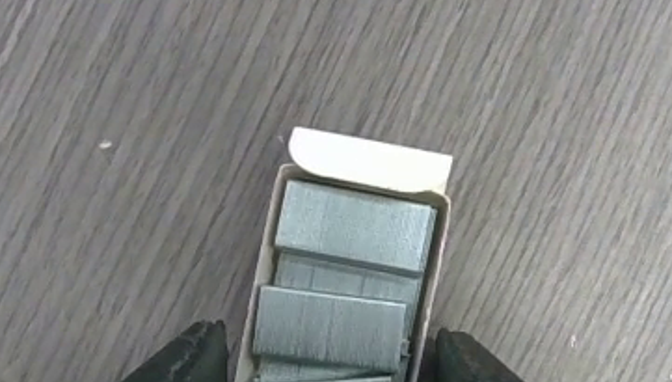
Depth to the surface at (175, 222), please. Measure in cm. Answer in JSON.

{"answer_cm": 15.9}

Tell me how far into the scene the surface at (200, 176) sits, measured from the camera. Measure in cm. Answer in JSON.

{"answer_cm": 16.0}

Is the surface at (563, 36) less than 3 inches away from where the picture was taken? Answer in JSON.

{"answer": false}

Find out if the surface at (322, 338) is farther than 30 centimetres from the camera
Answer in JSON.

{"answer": false}

